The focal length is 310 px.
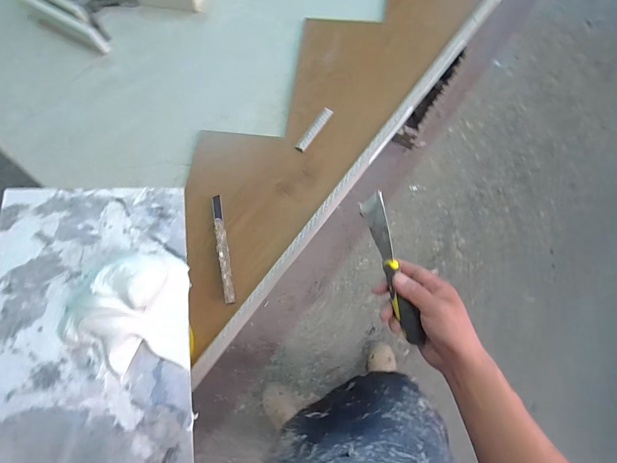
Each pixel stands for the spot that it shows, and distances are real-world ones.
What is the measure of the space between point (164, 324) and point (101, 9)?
76.1cm

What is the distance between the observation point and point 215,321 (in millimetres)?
515

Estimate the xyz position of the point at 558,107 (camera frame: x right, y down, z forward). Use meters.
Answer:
(1.250, -0.621, 1.542)

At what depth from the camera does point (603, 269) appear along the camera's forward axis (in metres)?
1.382

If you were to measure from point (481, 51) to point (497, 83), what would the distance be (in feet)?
0.627

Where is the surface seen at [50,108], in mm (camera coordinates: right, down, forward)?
(-512, -245, 633)

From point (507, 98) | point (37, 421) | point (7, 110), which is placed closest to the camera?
point (37, 421)

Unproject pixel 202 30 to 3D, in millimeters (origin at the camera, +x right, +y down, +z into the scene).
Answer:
(-225, -429, 675)

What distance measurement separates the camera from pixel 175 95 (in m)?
0.617

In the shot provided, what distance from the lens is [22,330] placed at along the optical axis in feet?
0.842

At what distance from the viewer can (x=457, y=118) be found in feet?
5.091

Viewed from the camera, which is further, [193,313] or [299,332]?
[299,332]

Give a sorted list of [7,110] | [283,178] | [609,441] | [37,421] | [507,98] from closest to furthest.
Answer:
1. [37,421]
2. [283,178]
3. [7,110]
4. [609,441]
5. [507,98]

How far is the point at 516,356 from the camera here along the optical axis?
4.240 ft

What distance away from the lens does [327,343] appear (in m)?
1.345

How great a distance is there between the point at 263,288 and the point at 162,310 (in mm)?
230

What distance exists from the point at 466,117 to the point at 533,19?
0.606 metres

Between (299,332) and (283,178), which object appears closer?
(283,178)

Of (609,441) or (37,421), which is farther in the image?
(609,441)

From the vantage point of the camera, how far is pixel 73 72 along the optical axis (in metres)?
0.649

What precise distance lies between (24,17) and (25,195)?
2.330ft

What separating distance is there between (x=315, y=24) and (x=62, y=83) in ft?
1.734

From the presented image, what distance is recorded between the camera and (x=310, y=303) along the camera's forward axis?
4.545 ft
